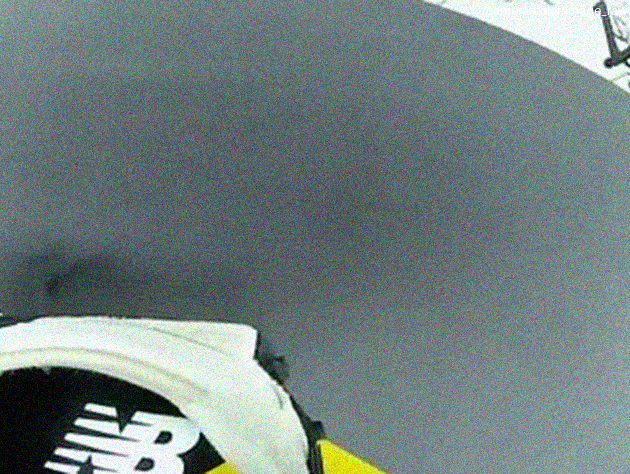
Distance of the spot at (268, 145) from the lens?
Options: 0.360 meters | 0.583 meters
0.360 meters
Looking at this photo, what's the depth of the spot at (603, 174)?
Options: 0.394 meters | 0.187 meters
0.394 meters
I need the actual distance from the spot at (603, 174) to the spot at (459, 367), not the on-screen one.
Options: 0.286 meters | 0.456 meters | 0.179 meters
0.286 meters
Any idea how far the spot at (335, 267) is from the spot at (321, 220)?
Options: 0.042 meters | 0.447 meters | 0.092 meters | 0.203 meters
0.042 meters
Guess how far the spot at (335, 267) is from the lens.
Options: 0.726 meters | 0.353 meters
0.353 meters
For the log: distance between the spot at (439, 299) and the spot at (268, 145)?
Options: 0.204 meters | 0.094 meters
0.204 meters
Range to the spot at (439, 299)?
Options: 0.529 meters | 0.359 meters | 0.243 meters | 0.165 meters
0.359 meters
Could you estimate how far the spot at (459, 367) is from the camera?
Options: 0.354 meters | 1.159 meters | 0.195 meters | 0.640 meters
0.354 meters
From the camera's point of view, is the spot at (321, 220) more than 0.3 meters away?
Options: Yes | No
Yes
